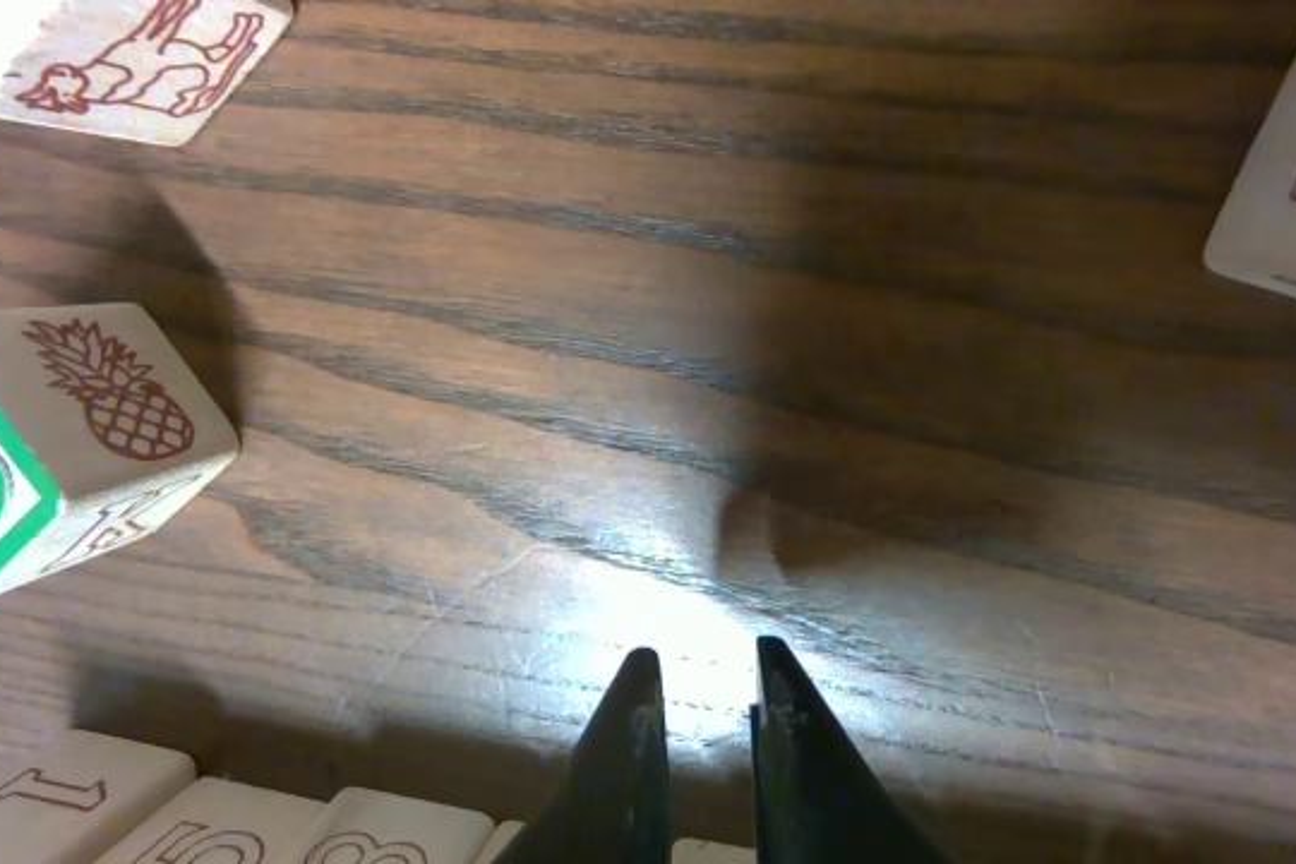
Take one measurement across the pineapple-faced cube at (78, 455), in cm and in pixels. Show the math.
Real size ~ 3.7 cm
Edge pixels: (70, 307), (84, 558)
Size in the image = sqrt((84 - 70)**2 + (558 - 307)**2) = 251 px
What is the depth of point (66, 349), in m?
0.109
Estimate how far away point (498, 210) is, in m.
0.109
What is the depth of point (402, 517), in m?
0.123
